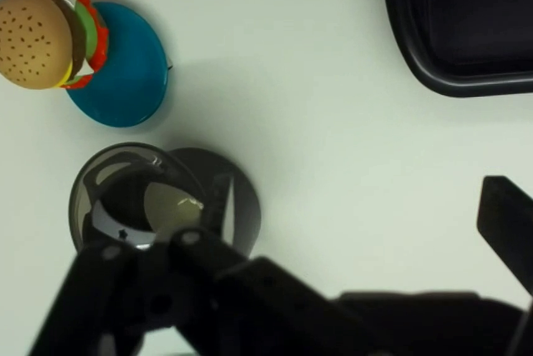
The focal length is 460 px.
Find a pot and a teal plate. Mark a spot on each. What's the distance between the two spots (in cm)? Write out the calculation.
Pot: pixel (244, 206), depth ≈ 36.0 cm
Teal plate: pixel (126, 72), depth ≈ 35.9 cm
Difference across the image ≈ 14.0 cm
Depth difference = 36.0 - 35.9 = 0.1 cm
Straight-line distance = sqrt(difference across the image^2 + depth difference^2) = sqrt(14.0^2 + 0.1^2) = 14.0 cm
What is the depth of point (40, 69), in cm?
30.5
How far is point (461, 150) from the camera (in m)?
0.321
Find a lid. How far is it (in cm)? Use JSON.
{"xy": [114, 182], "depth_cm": 29.8}
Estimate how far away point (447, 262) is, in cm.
34.9
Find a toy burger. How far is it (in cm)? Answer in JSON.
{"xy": [30, 40], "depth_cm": 29.7}
